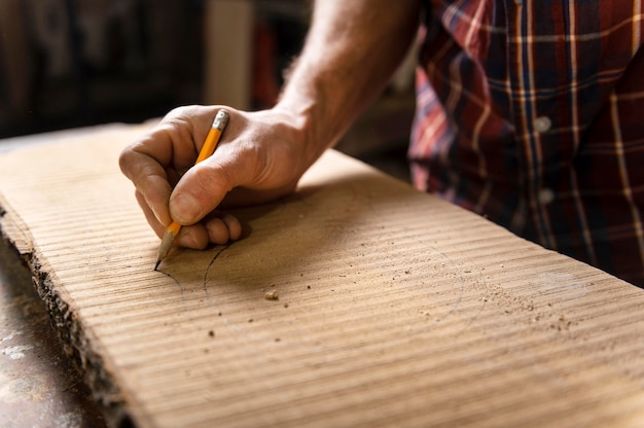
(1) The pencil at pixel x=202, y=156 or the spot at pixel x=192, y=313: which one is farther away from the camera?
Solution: pencil at pixel x=202, y=156
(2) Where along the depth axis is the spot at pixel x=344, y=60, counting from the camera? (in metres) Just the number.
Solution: 0.714
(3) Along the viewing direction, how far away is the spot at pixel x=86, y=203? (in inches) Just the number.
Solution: 25.0
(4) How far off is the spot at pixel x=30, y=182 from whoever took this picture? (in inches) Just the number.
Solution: 26.4
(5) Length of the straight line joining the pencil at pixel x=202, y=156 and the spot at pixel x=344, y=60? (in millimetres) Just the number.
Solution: 173
